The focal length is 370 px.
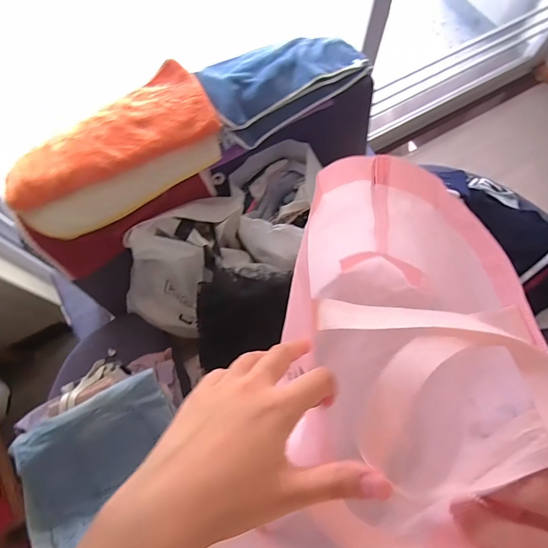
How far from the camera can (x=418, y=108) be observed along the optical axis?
168.0cm

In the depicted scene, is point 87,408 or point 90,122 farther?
point 90,122

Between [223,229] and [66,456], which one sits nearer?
[66,456]

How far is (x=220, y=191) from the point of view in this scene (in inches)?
31.29

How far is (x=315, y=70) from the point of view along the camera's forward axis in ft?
2.337

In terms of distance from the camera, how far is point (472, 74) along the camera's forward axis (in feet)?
5.282

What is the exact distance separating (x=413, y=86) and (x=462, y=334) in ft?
5.722

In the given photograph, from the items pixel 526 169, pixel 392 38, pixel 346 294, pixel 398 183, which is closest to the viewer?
pixel 398 183

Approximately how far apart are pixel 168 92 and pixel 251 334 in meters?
0.453

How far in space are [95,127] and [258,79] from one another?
303 millimetres

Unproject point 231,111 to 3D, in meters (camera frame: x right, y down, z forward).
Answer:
(-0.076, -0.292, 0.670)

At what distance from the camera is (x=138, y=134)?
2.104ft

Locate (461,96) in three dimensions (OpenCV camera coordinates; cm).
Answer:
(86.4, -81.9, 171.7)

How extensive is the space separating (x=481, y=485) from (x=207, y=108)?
0.665 metres

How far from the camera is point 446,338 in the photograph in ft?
0.690

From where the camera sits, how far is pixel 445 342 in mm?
210

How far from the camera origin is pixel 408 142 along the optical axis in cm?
194.0

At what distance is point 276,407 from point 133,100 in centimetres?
64.2

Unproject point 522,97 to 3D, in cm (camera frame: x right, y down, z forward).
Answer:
(110.5, -78.2, 165.4)

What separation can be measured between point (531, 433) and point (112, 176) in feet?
2.183

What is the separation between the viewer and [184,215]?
28.78 inches

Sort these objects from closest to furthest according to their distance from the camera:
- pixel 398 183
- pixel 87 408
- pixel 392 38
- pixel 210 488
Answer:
1. pixel 210 488
2. pixel 398 183
3. pixel 87 408
4. pixel 392 38

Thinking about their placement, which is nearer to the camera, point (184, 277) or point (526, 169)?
point (184, 277)
